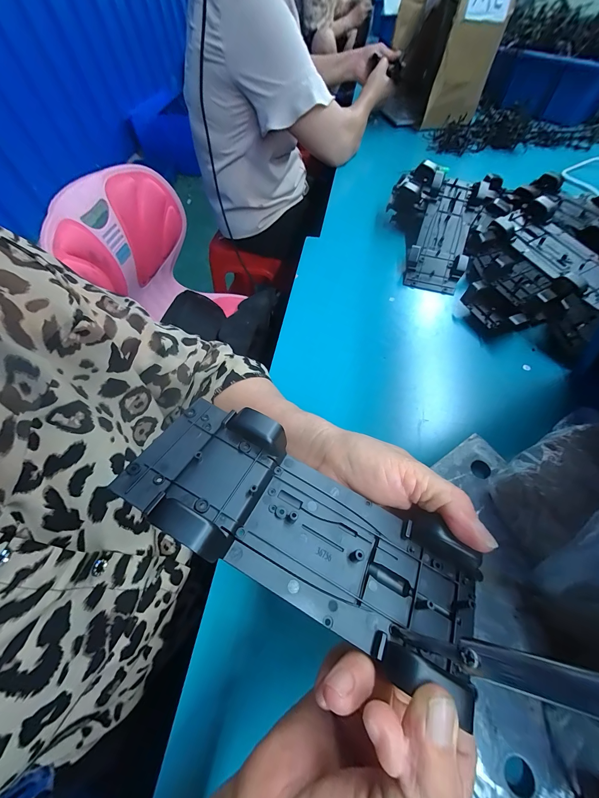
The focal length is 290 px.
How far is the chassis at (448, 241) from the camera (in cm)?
44.0
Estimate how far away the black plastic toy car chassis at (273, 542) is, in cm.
15.4
